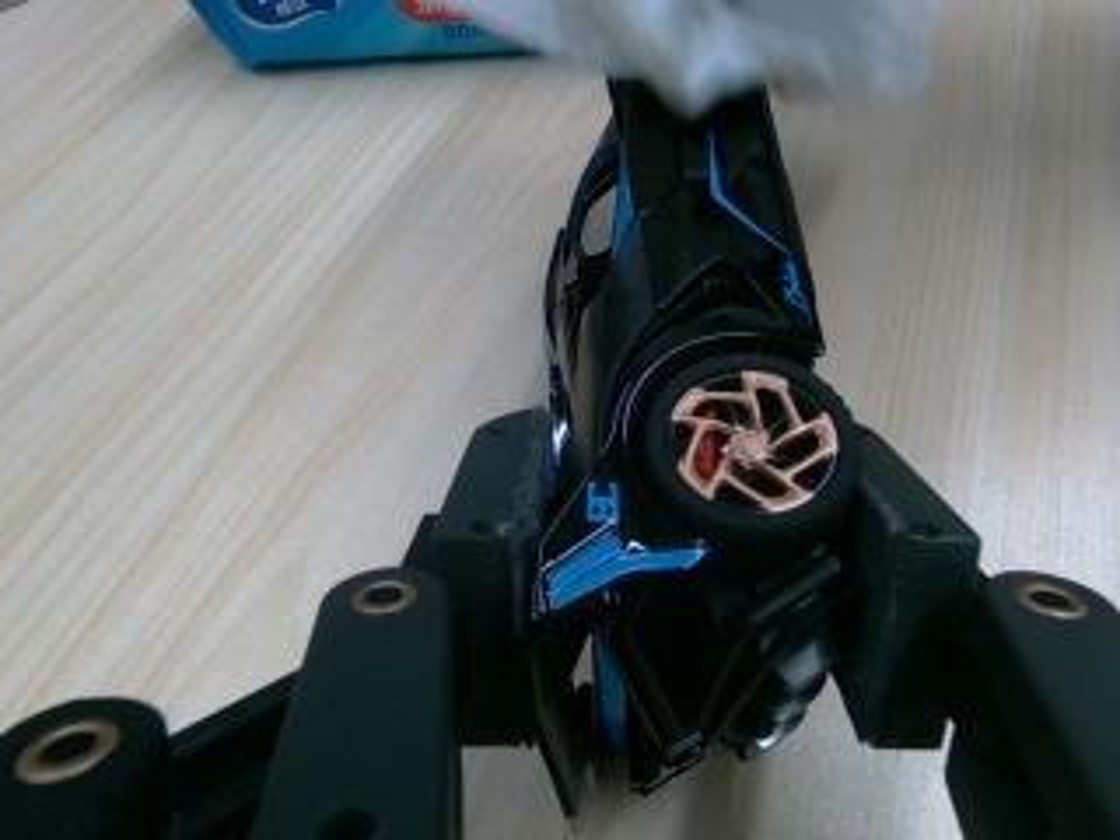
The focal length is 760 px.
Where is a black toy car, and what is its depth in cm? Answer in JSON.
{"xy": [701, 432], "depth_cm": 7.9}
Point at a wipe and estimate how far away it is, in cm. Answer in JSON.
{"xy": [708, 47], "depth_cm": 10.8}
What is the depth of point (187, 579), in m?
0.14
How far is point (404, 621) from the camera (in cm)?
6.6
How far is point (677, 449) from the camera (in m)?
0.08
